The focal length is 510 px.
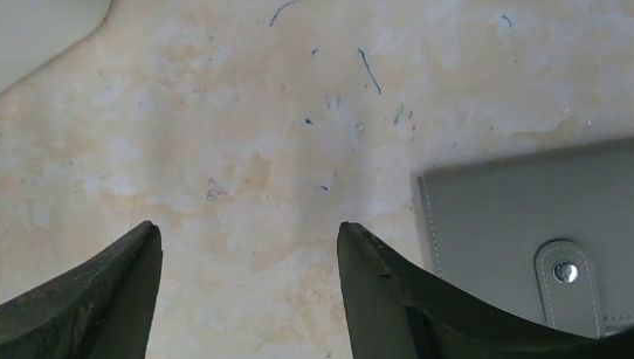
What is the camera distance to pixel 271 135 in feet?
0.85

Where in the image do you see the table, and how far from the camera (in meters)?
(424, 18), 0.247 meters

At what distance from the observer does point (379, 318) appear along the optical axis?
104 millimetres

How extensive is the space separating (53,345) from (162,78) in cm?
22.2

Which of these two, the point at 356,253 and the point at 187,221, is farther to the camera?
the point at 187,221

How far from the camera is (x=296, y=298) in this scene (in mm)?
262

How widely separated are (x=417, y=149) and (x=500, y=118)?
0.131 ft

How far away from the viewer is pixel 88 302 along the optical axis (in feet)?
0.28

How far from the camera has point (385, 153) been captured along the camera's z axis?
25.2cm

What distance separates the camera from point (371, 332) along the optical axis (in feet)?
0.37

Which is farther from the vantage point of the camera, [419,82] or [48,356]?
[419,82]

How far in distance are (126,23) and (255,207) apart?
12.6 cm

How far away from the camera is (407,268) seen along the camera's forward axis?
4.27 inches

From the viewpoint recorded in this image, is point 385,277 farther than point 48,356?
Yes

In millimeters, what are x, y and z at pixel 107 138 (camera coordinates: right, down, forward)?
(-119, -23, 276)

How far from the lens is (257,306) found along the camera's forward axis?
0.27m

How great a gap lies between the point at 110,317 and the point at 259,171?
0.17 m

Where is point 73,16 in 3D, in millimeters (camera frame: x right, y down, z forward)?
(-127, -85, 249)
